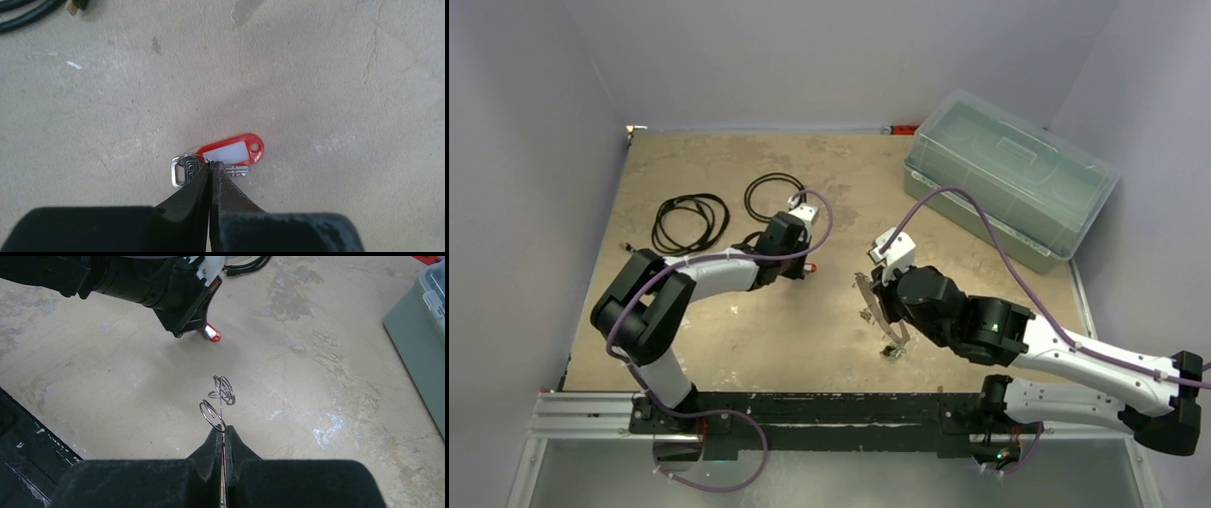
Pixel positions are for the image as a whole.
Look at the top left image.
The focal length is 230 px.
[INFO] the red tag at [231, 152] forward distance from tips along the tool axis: 9 millimetres
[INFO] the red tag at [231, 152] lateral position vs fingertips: Right 11 millimetres
